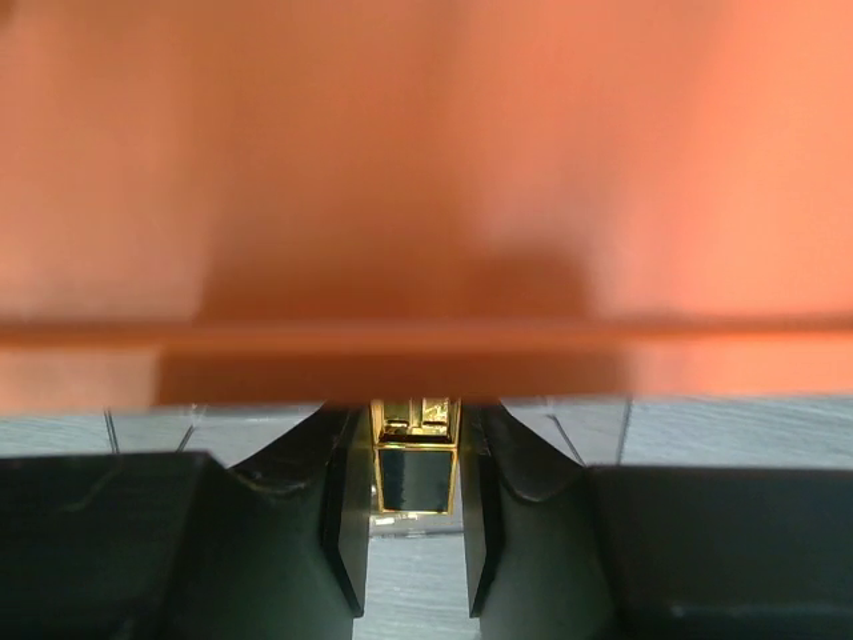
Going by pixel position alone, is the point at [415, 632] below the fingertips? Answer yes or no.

yes

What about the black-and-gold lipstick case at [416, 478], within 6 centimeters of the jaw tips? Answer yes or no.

yes

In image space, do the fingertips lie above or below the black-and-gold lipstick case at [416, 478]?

above

